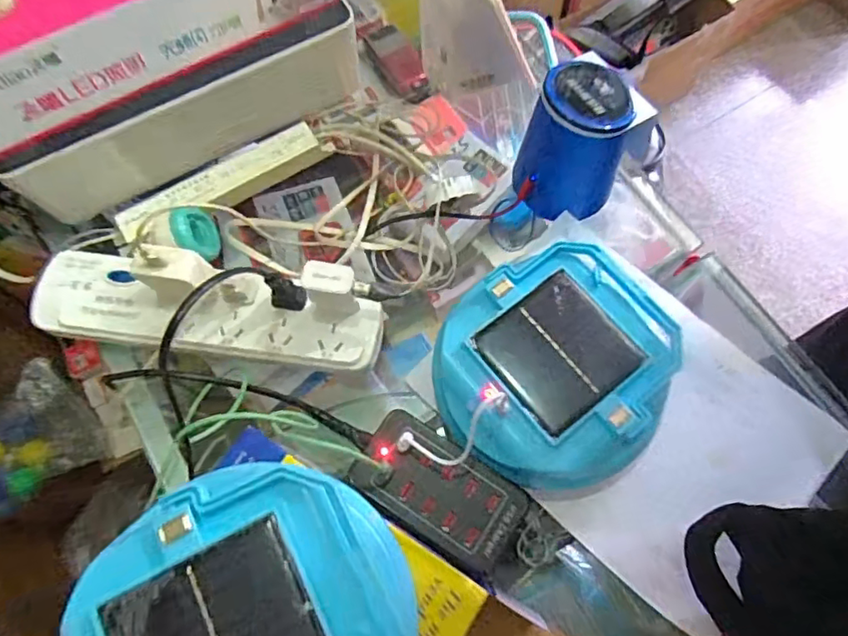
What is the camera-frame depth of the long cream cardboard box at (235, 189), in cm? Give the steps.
Edge pixels: (123, 238), (317, 138)
Real size parallel to the image plane ≈ 19.7 cm
Size in pixels = √((317 - 123)² + (238 - 138)²) = 218 px
Focal length ≈ 590 px
Distance from the camera = focal length · real size / size in pixels = 590 · 19.7 / 218 = 53.3 cm
